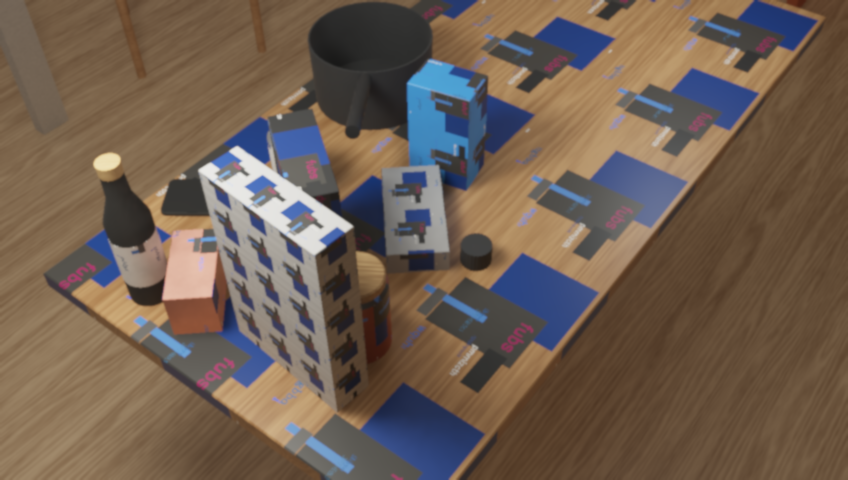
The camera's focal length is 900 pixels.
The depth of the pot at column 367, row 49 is 156 cm.
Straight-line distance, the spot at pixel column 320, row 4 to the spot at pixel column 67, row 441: 174 cm.
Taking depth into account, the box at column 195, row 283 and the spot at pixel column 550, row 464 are 99 cm apart.
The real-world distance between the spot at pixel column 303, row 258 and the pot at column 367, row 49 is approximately 75 cm.
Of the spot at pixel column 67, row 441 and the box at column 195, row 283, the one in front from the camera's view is the box at column 195, row 283.
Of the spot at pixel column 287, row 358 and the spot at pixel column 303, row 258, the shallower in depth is the spot at pixel column 303, row 258.
